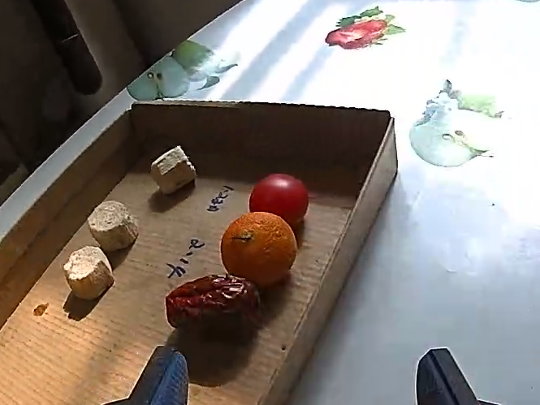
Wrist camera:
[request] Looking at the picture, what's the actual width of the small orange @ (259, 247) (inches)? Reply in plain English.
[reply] To grasp the small orange @ (259, 247), the gripper must open about 1.4 in.
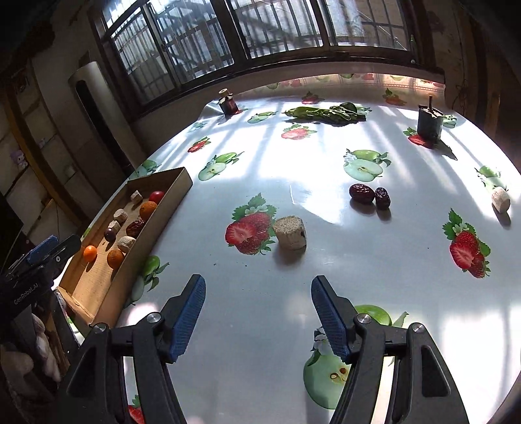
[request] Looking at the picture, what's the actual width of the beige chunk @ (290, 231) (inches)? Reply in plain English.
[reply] To grasp the beige chunk @ (290, 231), the gripper must open about 1.1 in.
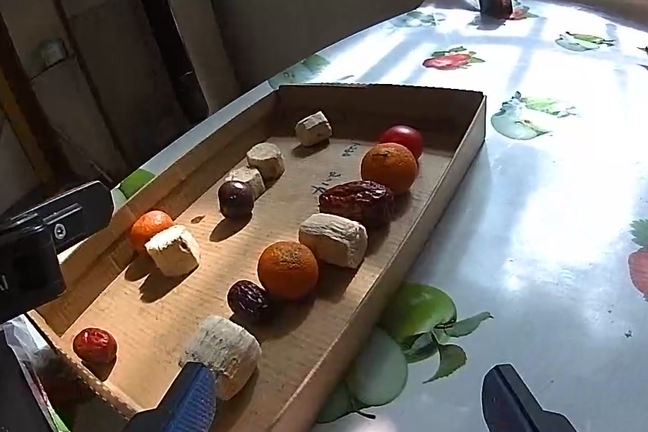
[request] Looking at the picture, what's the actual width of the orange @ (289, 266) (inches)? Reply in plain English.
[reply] To grasp the orange @ (289, 266), the gripper must open about 1.2 in.
